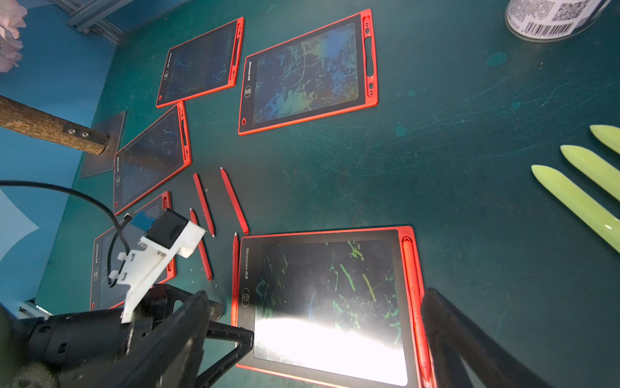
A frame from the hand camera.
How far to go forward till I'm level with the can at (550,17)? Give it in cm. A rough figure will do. 18
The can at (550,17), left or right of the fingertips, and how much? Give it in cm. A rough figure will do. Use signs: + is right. +22
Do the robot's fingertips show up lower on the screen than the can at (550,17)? yes
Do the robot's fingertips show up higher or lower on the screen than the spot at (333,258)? lower
